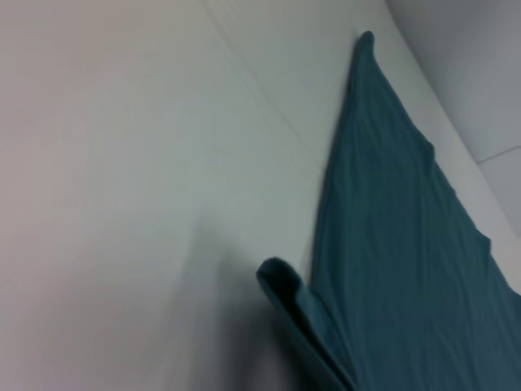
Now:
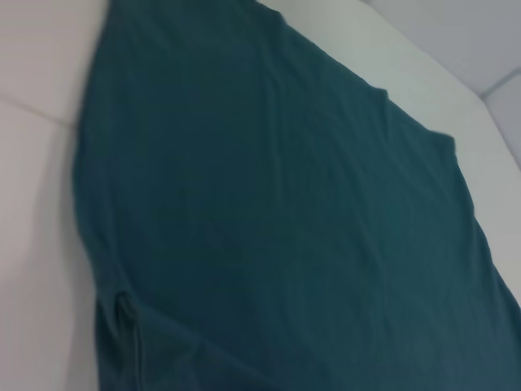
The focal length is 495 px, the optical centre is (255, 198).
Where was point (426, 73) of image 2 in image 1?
[511, 244]
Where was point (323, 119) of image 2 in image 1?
[450, 242]
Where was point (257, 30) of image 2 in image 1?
[418, 153]
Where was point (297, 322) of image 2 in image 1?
out of view
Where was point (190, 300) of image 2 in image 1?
[377, 331]
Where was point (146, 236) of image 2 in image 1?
[357, 269]
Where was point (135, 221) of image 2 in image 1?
[352, 254]
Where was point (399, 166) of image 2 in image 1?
[493, 309]
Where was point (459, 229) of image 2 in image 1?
out of view
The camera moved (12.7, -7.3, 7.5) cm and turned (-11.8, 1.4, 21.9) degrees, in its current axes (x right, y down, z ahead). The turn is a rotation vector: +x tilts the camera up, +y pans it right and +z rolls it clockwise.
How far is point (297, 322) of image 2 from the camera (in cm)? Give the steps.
Match in image 1: out of view, so can't triangulate
Depth by eye ≈ 32.9 cm
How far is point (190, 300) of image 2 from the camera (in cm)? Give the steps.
Match in image 1: (377, 331)
Lens distortion: small
Without the rotation = (377, 331) rotated by (11.8, -1.4, -21.9) degrees = (382, 177)
Parallax in x = 382 − 190 = 192 px
Pixels from centre = 382 − 255 = 127 px
Depth = (focal length × move right − pixels from centre × move ahead) / parallax = (495 × 12.7 − 127 × 7.5) / 192 = (6286.5 − 952.5) / 192 = 5334 / 192 = 27.8 cm
